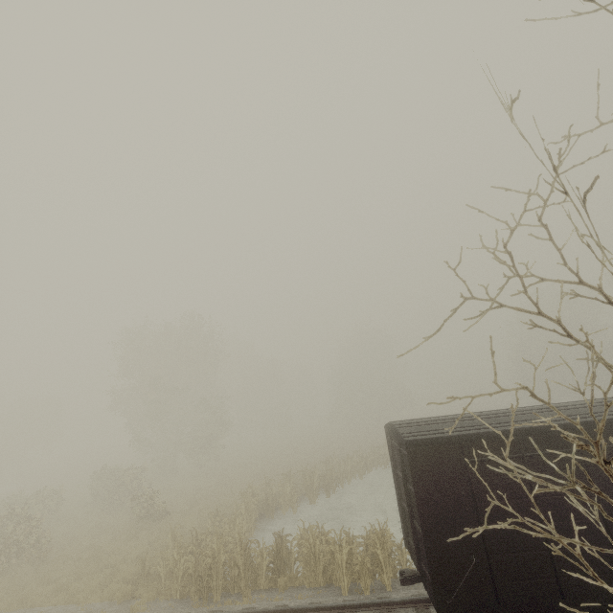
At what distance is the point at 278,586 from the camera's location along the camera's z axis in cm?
1048

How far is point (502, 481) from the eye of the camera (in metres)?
7.17

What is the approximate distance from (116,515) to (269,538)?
1205 cm

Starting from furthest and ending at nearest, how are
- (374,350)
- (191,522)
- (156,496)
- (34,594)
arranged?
(374,350) → (156,496) → (191,522) → (34,594)

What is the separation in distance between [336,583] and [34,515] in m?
16.7

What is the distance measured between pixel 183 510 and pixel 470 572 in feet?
61.1

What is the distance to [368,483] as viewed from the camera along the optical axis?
77.6 feet

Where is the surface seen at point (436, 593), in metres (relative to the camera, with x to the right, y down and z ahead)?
(2.85, 6.29, 6.72)

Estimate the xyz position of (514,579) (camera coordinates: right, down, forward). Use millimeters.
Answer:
(4527, 5942, 6660)

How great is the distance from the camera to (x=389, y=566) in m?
10.5

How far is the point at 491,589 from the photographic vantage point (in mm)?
6652

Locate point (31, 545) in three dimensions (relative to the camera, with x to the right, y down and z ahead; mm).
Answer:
(-13399, 11628, 14914)

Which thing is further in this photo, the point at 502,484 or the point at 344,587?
the point at 344,587

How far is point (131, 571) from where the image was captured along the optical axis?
42.1 feet

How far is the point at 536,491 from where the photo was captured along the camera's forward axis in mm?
3289

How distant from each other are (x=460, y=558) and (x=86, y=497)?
107 feet

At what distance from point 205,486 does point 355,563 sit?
2082 cm

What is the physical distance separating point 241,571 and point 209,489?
1522 cm

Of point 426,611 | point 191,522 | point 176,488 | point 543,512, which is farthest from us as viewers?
point 176,488

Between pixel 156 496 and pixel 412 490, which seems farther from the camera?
pixel 156 496

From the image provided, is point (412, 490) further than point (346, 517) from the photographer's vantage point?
No

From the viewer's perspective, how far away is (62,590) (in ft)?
40.2
